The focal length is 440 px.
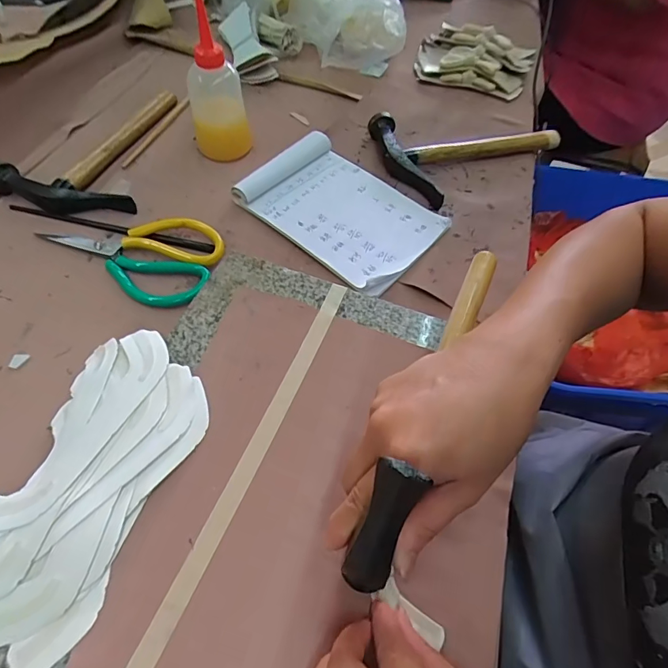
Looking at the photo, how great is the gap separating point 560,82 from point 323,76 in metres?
0.555

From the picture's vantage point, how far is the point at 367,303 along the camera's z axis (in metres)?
0.402

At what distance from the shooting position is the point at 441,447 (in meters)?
0.203

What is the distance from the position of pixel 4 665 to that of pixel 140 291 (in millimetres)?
284

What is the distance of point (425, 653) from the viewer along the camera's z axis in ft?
0.807

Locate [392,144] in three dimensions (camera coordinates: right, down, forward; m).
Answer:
(0.070, -0.228, 0.529)

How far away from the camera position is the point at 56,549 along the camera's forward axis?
267mm

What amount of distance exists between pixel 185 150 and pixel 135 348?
0.318 metres

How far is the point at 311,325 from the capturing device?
383 mm

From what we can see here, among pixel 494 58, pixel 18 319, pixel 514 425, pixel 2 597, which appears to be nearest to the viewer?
pixel 514 425

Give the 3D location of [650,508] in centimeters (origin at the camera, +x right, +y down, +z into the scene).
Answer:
(15.4, 8.5, 21.3)

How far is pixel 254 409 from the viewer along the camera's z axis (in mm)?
340

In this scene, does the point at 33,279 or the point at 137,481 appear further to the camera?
the point at 33,279

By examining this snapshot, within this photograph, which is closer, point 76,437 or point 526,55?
point 76,437

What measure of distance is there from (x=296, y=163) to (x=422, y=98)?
245 millimetres

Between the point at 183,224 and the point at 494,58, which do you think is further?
the point at 494,58

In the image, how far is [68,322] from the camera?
405 millimetres

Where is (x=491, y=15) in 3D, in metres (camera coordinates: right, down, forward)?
(0.320, -0.647, 0.894)

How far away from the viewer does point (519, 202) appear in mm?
522

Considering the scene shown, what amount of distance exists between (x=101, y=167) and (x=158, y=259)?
153mm

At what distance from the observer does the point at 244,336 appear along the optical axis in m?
0.375

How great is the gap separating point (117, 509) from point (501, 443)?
0.242m

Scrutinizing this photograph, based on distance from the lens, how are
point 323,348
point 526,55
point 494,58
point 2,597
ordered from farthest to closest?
point 526,55, point 494,58, point 323,348, point 2,597
